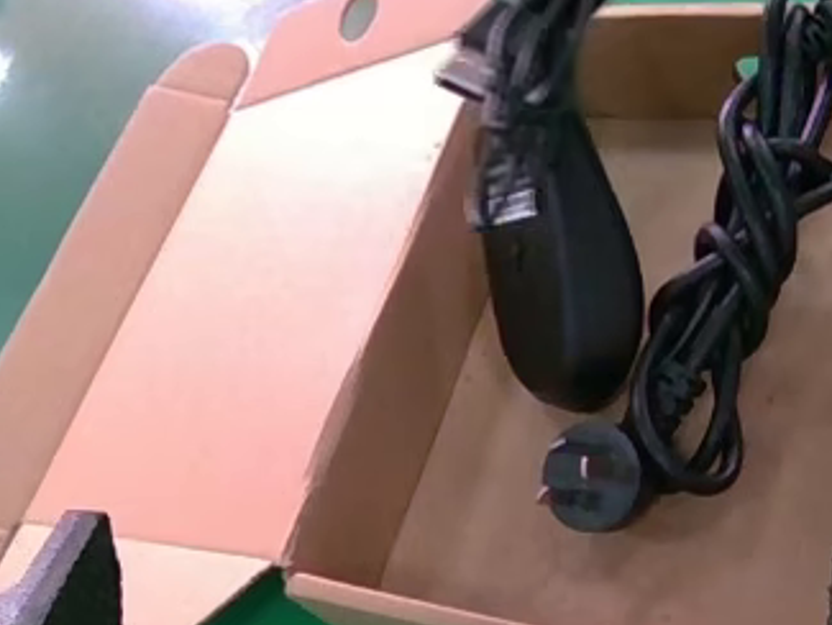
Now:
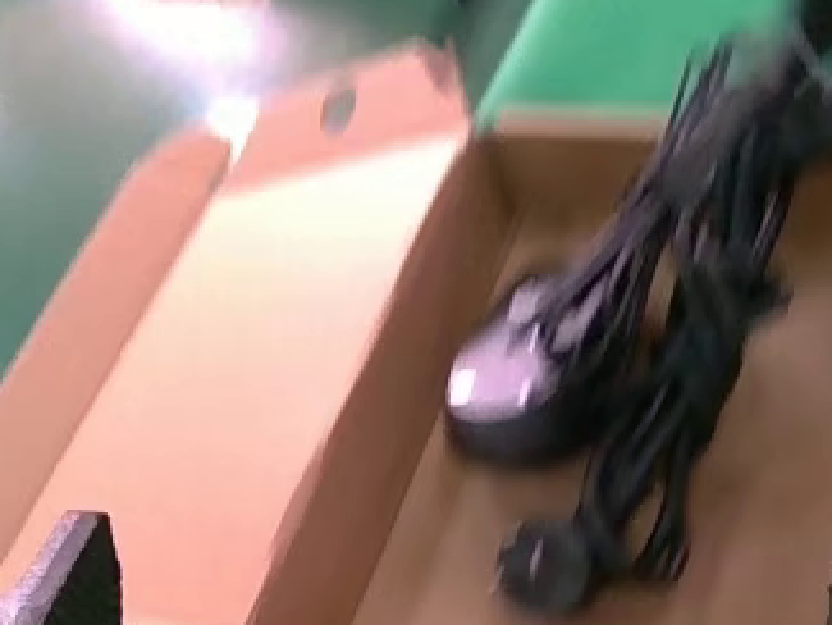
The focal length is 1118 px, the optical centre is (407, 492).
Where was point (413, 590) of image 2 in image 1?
[456, 505]
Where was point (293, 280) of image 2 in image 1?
[319, 194]
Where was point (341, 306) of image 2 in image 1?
[370, 218]
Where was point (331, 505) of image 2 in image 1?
[368, 419]
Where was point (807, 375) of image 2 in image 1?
out of view
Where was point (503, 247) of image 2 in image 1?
hidden
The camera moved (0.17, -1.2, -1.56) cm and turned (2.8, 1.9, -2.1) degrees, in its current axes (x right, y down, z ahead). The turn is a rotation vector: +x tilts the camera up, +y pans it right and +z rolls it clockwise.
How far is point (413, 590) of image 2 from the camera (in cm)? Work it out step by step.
Same point in image 1: (456, 505)
Lens distortion: small
Corrected for the turn = (456, 505) rotated by (-2.8, -1.9, 2.1) degrees = (417, 561)
Shift in y = 561 - 590 = -29 px
Pixels from centre = 561 - 492 = 69 px
Depth = (focal length × move down - pixels from centre × move ahead) / shift = (1118 × (-1.2) - 69 × (-1.56)) / (-29) = (-1341.6 - (-107.64)) / (-29) = -1233.96 / (-29) = 42.6 cm
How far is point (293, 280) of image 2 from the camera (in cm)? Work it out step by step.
Same point in image 1: (319, 194)
Lens distortion: small
Corrected for the turn = (319, 194) rotated by (-2.8, -1.9, 2.1) degrees = (293, 247)
Shift in y = 247 - 280 = -33 px
Pixels from centre = 247 - 492 = -245 px
Depth = (focal length × move down - pixels from centre × move ahead) / shift = (1118 × (-1.2) - (-245) × (-1.56)) / (-33) = (-1341.6 - 382.2) / (-33) = -1723.8 / (-33) = 52.2 cm
